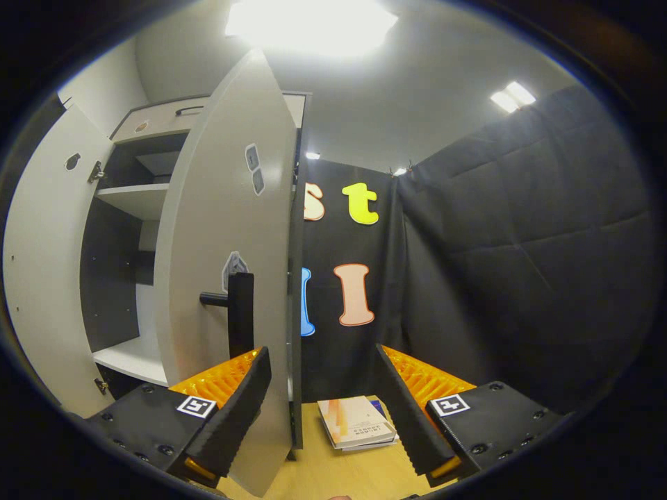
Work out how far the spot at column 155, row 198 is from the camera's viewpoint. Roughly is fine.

approx. 39 centimeters

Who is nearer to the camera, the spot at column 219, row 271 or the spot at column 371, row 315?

the spot at column 219, row 271

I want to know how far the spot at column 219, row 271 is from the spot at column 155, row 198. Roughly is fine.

approx. 44 centimeters

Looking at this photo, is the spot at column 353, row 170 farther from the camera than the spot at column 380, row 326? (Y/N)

Y

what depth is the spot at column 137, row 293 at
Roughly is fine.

approx. 51 centimeters

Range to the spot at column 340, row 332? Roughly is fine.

approx. 89 centimeters

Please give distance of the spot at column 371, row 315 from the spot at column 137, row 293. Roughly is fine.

approx. 97 centimeters

